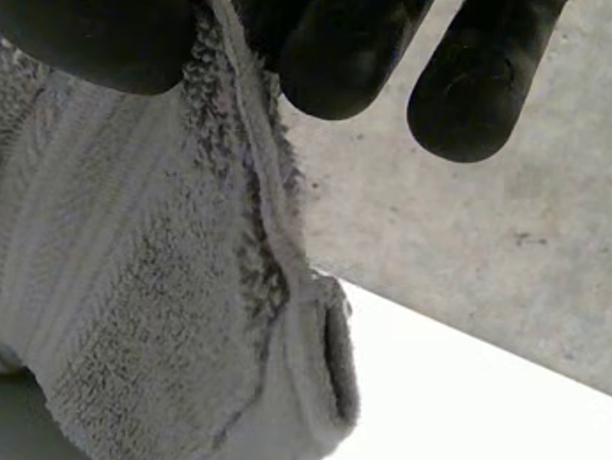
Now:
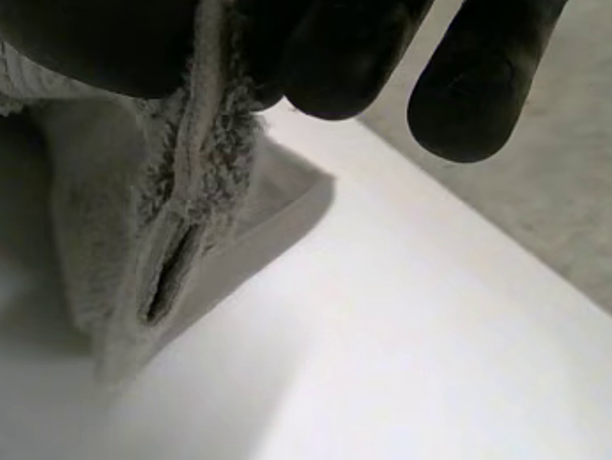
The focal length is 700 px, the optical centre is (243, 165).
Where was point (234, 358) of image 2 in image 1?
out of view
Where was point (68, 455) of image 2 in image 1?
out of view
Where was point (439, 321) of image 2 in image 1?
out of view
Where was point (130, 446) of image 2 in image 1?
out of view
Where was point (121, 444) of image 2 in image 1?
out of view
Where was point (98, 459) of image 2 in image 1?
out of view
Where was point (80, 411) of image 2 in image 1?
out of view
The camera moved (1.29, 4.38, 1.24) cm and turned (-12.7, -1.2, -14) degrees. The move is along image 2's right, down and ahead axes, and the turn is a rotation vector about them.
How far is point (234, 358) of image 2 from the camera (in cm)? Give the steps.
Same point in image 1: out of view, so can't triangulate
Depth by eye ≈ 26.6 cm
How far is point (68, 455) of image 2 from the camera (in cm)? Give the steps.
Same point in image 1: out of view, so can't triangulate
Depth by eye ≈ 19.1 cm
